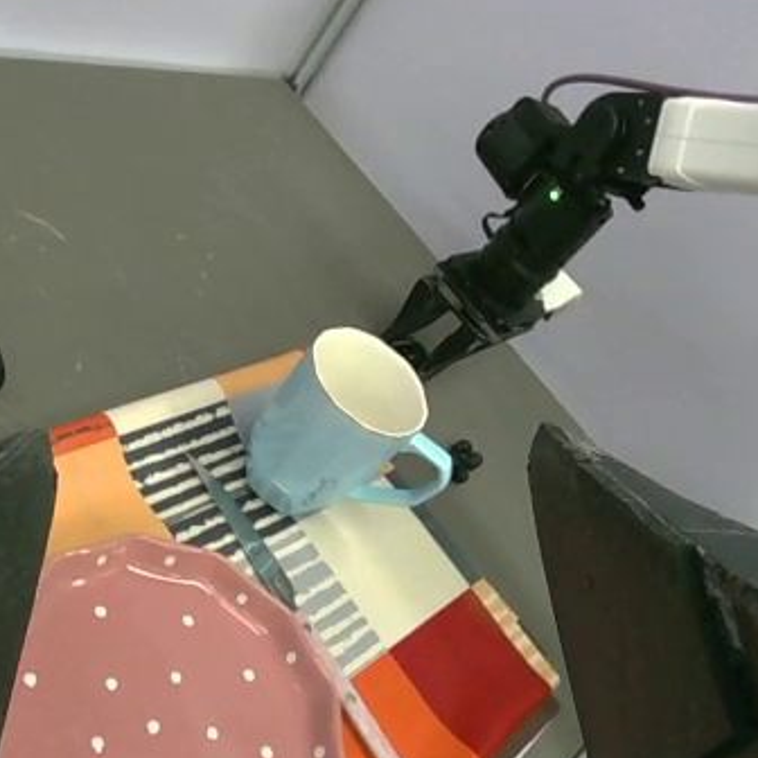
gripper aperture needed for the blue mug at <307, 425>? Tell me briefly.
The blue mug at <307, 425> is approximately 10.9 cm in width.

From the camera, how far is the blue mug at <307, 425>? Tell me briefly.
In camera coordinates, the blue mug at <307, 425> has a depth of 52.1 cm.

